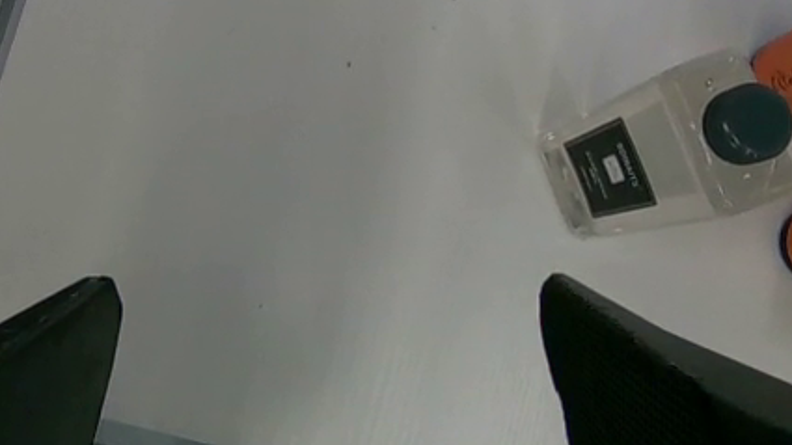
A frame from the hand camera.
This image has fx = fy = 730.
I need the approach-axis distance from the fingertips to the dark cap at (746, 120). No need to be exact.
15 cm more.
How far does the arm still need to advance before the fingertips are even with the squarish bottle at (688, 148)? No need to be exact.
15 cm or so.
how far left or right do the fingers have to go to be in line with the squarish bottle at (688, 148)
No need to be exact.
Something like 17 cm right.
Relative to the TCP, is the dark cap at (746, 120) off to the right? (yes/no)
Yes
